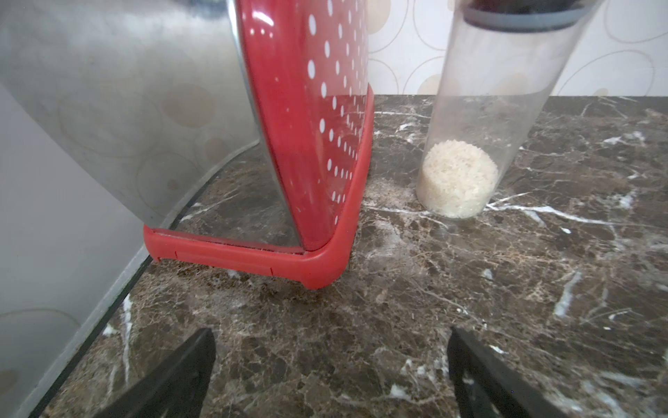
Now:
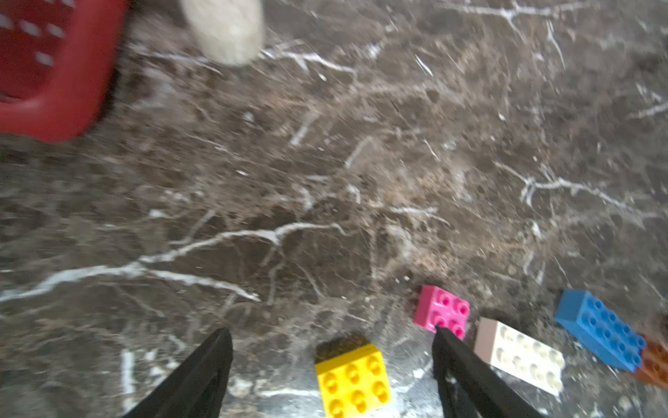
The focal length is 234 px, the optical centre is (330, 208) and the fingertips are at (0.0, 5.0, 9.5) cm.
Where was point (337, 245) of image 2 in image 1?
out of view
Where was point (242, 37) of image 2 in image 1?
[483, 195]
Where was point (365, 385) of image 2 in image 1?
out of view
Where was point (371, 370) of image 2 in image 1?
out of view
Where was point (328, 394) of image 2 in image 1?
out of view
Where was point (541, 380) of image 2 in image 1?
out of view
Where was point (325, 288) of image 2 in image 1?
out of view
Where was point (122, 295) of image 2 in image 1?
out of view
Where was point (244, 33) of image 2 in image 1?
[485, 191]
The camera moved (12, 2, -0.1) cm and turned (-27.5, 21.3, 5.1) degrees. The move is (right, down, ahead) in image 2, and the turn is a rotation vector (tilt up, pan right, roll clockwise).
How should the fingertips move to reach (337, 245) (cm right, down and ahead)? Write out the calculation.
Match in image 1: out of view, so can't triangulate
Depth by eye ≈ 20.1 cm
Right of the camera ≈ 0.6 cm
Down from the camera ≈ 3.0 cm
From the fingertips = (right, down, depth) - fingertips = (0.6, 3.0, 20.1) - (0.0, 5.0, 9.5) = (0.6, -2.0, 10.6) cm
Is that point where the fingertips would close? no
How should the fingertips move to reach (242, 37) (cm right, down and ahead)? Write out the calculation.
Match in image 1: (483, 195)
Lens distortion: small
With the camera's turn undone = (483, 195) rotated by (27.5, -21.3, -5.1) degrees = (385, 70)
Shift in x = 385 - 242 = 143 px
Pixels from centre = 385 - 330 = 55 px
Depth = (focal length × move right - pixels from centre × move ahead) / shift = (234 × 12 - 55 × (-0.1)) / 143 = (2808 - (-5.5)) / 143 = 2813.5 / 143 = 19.7 cm
Right of the camera ≈ -7.5 cm
Down from the camera ≈ -13.5 cm
From the fingertips = (right, down, depth) - fingertips = (-7.5, -13.5, 19.7) - (0.0, 5.0, 9.5) = (-7.5, -18.5, 10.2) cm
Is that point where the fingertips would close? no
